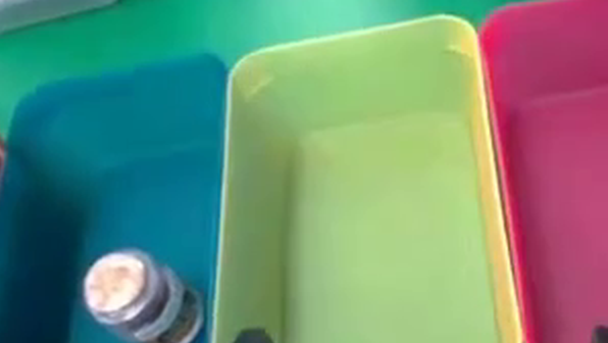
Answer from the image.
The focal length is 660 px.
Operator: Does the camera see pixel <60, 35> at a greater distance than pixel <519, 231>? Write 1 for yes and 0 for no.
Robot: 1
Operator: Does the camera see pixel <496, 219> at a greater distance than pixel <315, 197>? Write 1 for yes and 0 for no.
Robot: 0
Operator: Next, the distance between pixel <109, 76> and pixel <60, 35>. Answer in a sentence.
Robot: They're about 16.6 cm apart.
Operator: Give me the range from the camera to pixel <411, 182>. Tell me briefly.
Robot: Roughly 36.6 cm.
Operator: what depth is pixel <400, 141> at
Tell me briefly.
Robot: Maybe 38.2 cm.
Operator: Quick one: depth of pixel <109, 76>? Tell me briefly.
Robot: Roughly 38.1 cm.
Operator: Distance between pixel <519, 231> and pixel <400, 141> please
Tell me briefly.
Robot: Around 8.8 cm, point to point.
